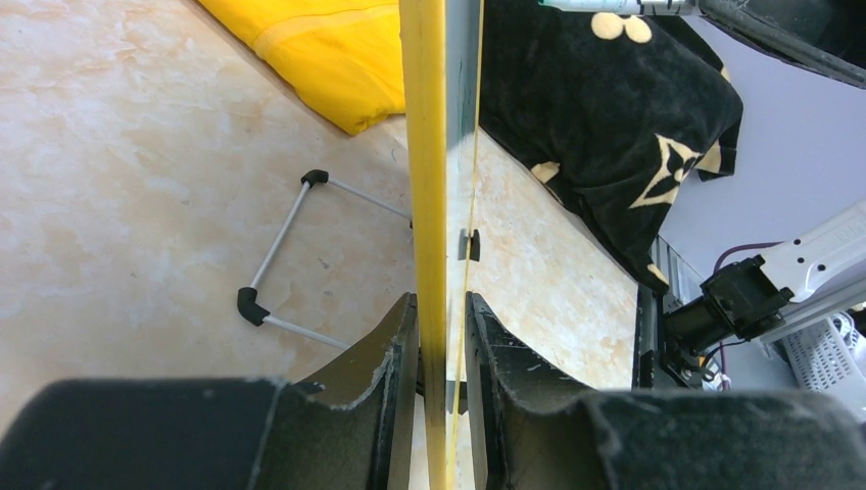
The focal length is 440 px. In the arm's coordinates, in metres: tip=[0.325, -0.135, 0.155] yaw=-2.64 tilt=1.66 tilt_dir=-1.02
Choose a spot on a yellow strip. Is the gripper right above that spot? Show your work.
Yellow strip: at (419, 121)
Spot straight below the gripper: (296, 451)
Error right in the image ≈ -0.044 m (measured parallel to the ground, though from here the point appears right of the landing spot)
Error up in the image ≈ -0.019 m (measured parallel to the ground, though from here the point appears above the landing spot)
Image right, in the arm's axes = (cos(yaw), sin(yaw)) = (cos(-2.64), sin(-2.64)) = (-0.877, -0.481)
Image up, in the arm's axes = (-sin(yaw), cos(yaw)) = (0.481, -0.877)
Move = error right × image right + error up × image up = -0.044 × (-0.877, -0.481) + (-0.019) × (0.481, -0.877) = (0.029, 0.038) m
New position = tip + move = (0.325, -0.135) + (0.029, 0.038) = (0.354, -0.097) m
Distance to move = √(0.029² + 0.038²) = 0.048 m
Lined up (within 0.02 m)? 0.048 ≥ 0.02, so no
